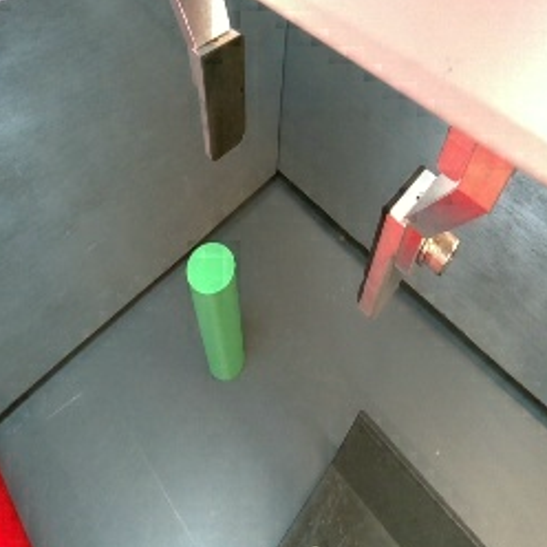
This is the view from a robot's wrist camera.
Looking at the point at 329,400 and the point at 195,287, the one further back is the point at 329,400.
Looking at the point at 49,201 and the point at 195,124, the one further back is the point at 195,124.
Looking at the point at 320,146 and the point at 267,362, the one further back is the point at 320,146.
